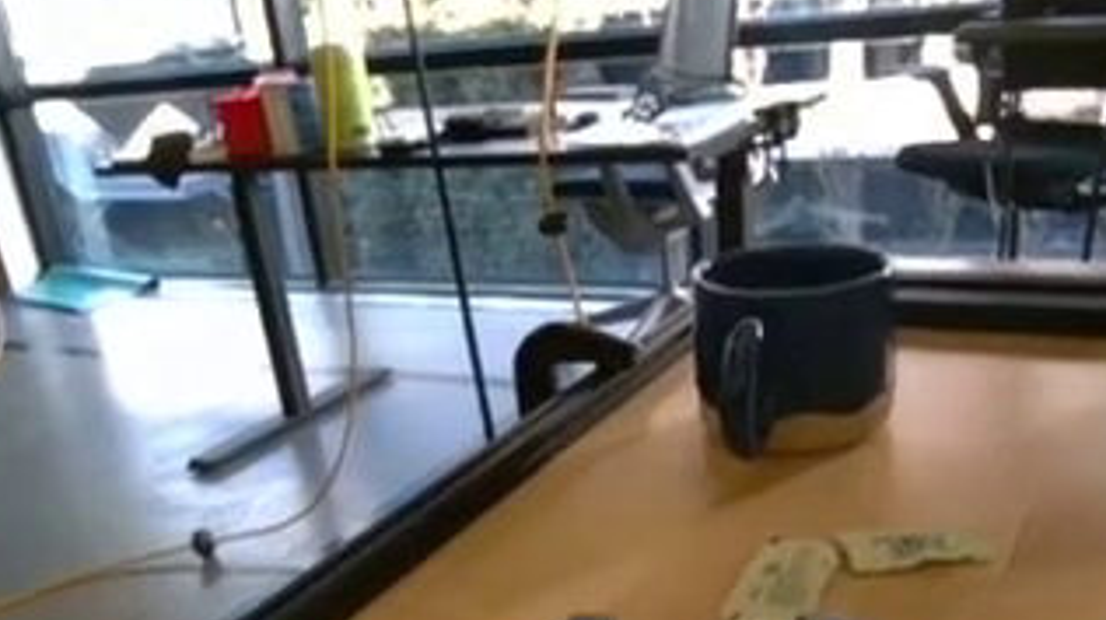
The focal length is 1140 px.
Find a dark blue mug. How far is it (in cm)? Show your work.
Pixel: (792, 302)
Opposite edges: (696, 356), (895, 345)
Size in the image = sqrt((895 - 696)^2 + (356 - 345)^2) = 199 px
Real size: about 10.4 cm
Depth = focal length * real size / size in the image = 1140 * 10.4 / 199 = 59.6 cm
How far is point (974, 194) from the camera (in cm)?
285.1
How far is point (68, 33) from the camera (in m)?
4.246
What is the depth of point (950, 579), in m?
0.460
